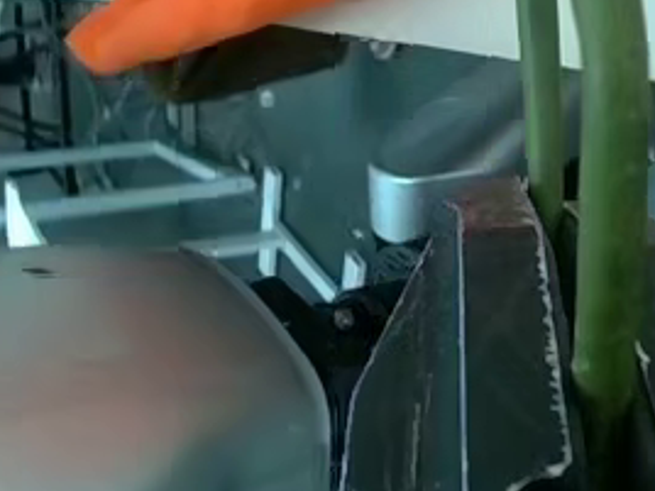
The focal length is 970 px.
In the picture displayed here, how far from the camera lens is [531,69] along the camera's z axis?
86mm

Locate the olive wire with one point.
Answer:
[604, 62]

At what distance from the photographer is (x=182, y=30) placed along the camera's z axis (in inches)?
13.86

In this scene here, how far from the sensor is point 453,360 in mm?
65

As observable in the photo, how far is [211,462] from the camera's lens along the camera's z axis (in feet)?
0.929

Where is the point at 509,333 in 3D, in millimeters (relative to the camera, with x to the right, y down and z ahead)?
(12, 6, 65)

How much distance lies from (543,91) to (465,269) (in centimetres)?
2.3

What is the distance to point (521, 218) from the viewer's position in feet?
0.252

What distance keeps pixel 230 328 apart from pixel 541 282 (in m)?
0.270

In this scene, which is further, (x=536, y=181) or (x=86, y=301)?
(x=86, y=301)

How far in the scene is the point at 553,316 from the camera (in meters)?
0.066

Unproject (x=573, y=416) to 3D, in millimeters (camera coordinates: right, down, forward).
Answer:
(16, 11, 61)

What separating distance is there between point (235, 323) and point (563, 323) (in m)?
0.274

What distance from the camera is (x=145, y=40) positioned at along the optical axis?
1.276ft

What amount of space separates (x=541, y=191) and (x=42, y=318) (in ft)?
0.862

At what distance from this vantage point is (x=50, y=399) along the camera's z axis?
284 mm
